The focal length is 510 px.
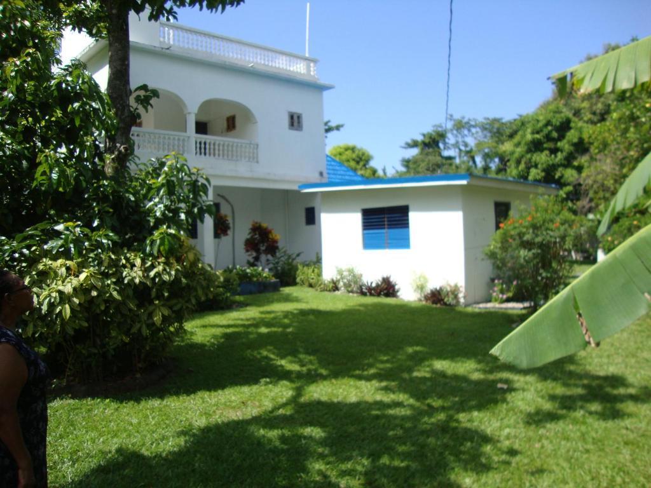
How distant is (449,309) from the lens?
11344 mm

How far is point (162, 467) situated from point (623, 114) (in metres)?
12.1

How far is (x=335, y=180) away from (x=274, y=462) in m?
15.0

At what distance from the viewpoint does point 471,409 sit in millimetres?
5109

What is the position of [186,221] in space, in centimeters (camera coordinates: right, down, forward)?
(-159, -26, 579)

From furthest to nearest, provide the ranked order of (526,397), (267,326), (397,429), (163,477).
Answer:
(267,326) > (526,397) > (397,429) > (163,477)

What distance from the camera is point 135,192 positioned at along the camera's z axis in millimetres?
5789

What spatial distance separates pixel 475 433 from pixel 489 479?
2.71ft

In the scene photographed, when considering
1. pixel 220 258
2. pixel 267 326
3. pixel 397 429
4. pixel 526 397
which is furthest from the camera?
pixel 220 258

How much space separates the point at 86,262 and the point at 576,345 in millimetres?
4544

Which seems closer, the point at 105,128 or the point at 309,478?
the point at 309,478

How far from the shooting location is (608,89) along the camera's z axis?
349 centimetres

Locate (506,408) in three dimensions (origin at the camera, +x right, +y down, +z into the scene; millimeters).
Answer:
(1838, 1676, 5137)

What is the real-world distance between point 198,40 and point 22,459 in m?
14.3

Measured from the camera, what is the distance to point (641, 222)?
9.03m

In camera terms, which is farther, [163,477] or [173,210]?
[173,210]

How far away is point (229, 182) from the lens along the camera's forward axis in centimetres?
1498

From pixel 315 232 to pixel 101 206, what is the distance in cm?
1188

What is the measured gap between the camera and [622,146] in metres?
12.1

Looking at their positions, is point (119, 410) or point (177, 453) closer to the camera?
point (177, 453)

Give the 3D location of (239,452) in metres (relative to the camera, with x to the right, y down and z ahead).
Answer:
(-0.71, 1.71, 4.14)

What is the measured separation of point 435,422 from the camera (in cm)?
479

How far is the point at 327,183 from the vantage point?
14.2 metres
